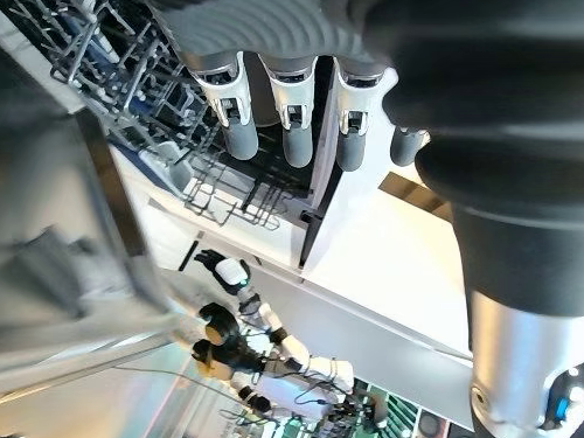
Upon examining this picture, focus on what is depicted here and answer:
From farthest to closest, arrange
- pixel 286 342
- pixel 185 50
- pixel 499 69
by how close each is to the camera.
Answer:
pixel 286 342
pixel 185 50
pixel 499 69

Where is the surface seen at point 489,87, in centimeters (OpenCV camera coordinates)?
(2.9, -1.9, 5.3)

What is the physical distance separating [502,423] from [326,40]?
0.12 metres

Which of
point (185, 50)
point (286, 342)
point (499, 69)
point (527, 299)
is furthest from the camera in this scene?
point (286, 342)

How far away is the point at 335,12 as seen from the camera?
64 mm

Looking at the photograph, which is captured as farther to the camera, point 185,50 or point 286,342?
point 286,342

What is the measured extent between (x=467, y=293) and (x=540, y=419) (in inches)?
1.99

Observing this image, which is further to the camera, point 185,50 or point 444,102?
point 185,50

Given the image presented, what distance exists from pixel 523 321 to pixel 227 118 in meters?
0.13

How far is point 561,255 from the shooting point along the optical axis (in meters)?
0.07

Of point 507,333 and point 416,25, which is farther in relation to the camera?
point 507,333

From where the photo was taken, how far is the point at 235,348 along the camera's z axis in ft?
3.69

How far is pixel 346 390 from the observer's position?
3.734ft

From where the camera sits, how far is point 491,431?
114 millimetres

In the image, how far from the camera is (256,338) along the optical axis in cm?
112.2

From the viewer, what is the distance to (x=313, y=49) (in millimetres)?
90

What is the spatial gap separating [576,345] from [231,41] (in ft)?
0.35

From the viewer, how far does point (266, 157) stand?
0.85m

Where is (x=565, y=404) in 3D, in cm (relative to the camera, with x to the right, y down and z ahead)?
(7.8, 5.3, 9.6)

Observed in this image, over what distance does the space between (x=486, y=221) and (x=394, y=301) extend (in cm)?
175.2

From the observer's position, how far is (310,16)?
7.9cm

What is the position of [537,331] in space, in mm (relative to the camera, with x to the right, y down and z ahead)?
(56, 26, 78)
